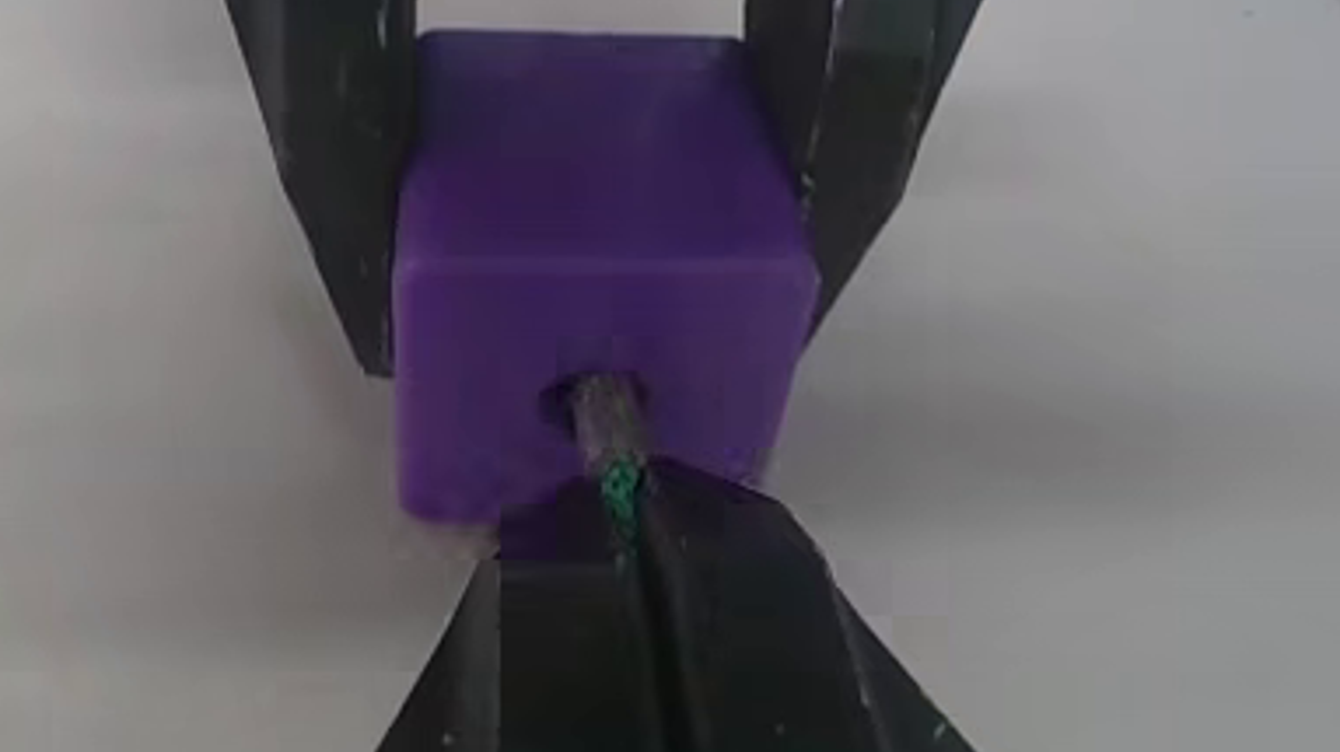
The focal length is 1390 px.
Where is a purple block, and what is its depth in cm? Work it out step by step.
Position in the image: (596, 201)
Opposite edges: (397, 276), (813, 276)
Apparent size = 813 - 397 = 416 px
Real size ≈ 2.8 cm
Depth = focal length * real size / apparent size = 1390 * 2.8 / 416 = 9.4 cm
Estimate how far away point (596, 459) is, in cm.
9.7
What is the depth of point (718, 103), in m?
0.104
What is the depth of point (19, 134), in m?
0.143
